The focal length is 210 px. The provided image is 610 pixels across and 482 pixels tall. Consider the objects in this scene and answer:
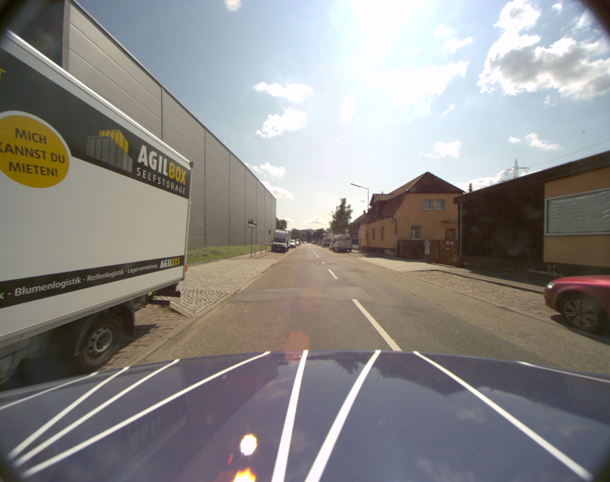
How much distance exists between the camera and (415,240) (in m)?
19.4

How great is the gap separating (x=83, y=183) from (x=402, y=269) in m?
12.2

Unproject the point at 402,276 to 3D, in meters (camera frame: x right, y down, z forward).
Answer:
(4.22, 1.47, 9.43)

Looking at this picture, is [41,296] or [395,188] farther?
[395,188]

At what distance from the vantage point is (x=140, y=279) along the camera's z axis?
3.21m

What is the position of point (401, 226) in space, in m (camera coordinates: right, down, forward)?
(9.24, -1.68, 20.70)

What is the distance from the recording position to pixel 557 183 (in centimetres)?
758

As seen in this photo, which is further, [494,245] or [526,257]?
[494,245]

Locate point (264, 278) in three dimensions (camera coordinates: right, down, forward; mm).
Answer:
(-1959, 1617, 10022)

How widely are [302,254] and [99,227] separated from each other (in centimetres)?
2439

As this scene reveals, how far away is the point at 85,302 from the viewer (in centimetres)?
235

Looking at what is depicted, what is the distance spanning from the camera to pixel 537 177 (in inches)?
317

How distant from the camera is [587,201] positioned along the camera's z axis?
6.86 metres

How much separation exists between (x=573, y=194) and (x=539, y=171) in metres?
1.35

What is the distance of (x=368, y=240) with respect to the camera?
28.3 metres

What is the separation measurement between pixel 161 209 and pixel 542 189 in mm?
12162

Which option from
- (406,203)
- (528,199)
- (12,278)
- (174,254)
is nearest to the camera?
(12,278)

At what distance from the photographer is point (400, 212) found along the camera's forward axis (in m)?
20.6

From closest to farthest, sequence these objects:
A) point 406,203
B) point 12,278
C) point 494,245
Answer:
point 12,278 → point 494,245 → point 406,203

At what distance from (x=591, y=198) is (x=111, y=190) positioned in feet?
39.2

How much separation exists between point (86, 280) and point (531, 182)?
12.9m

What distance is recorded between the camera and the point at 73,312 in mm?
2229

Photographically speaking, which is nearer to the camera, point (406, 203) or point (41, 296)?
point (41, 296)
